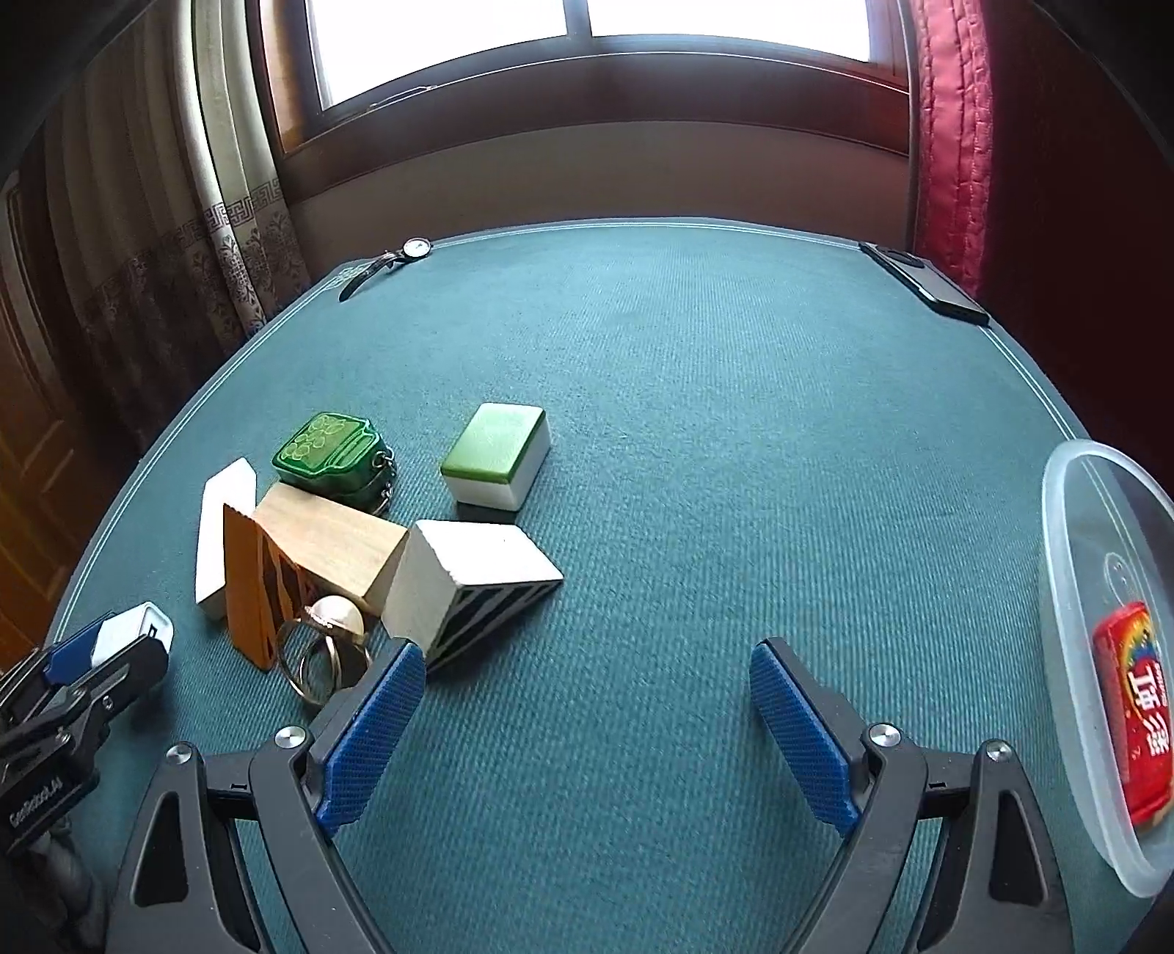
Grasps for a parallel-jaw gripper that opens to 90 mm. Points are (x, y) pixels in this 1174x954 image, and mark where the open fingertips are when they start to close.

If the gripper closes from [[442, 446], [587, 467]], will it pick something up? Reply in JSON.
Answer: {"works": true}

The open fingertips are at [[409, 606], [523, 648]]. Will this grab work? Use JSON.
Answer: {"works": false, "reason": "misses"}

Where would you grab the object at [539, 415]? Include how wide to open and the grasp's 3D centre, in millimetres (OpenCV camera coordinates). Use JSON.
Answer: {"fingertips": [[438, 468], [580, 445]], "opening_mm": 60, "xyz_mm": [-33, -25, 180]}

